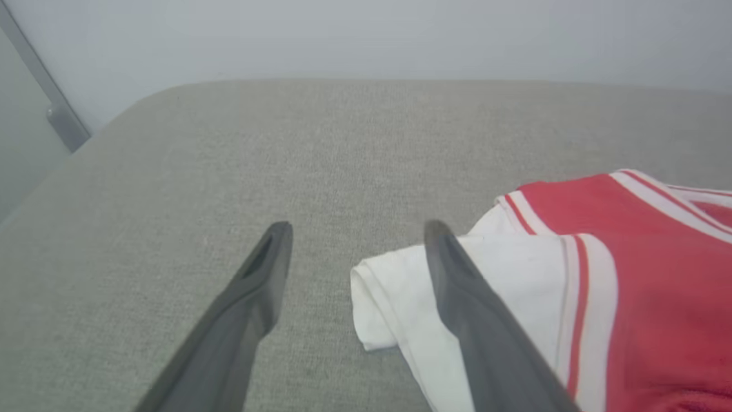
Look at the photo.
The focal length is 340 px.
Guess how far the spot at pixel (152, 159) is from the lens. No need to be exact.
28 centimetres

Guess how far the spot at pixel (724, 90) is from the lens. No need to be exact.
49 centimetres

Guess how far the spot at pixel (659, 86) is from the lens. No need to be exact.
50 centimetres

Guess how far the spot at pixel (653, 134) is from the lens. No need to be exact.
27 centimetres

